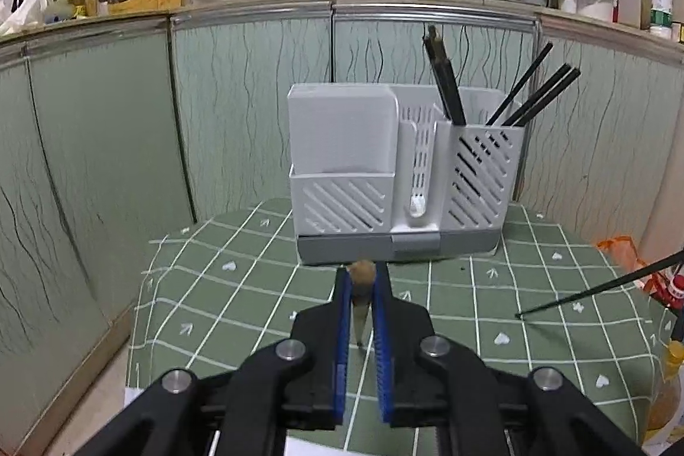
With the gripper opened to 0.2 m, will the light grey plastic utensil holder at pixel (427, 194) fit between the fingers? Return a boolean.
false
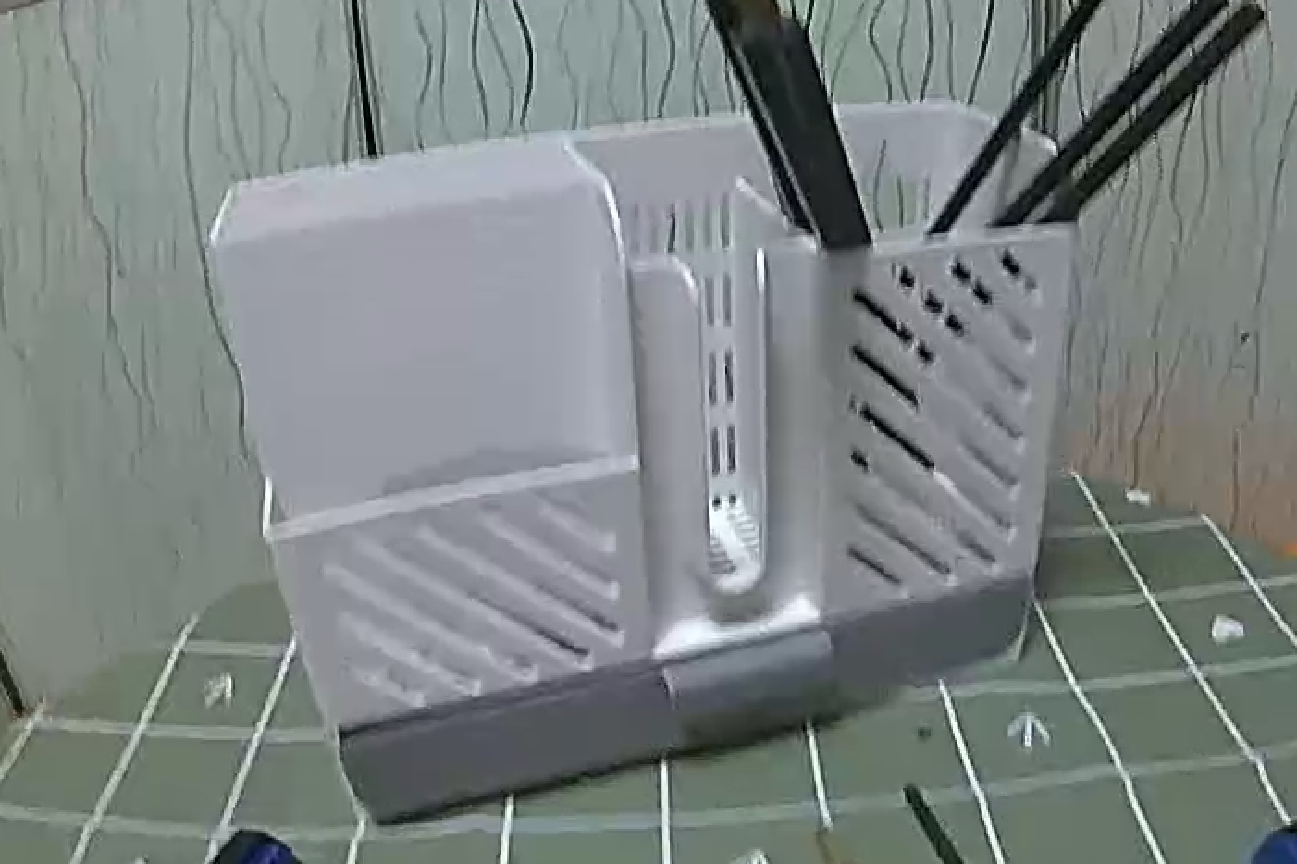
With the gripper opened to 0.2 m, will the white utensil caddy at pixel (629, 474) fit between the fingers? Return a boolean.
false
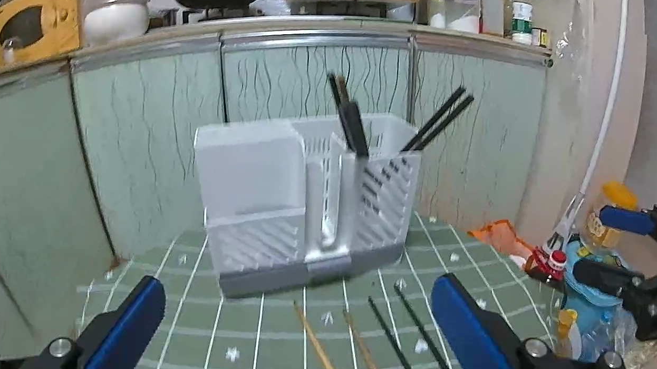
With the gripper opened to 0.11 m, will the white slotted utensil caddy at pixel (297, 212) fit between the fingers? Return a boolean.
false
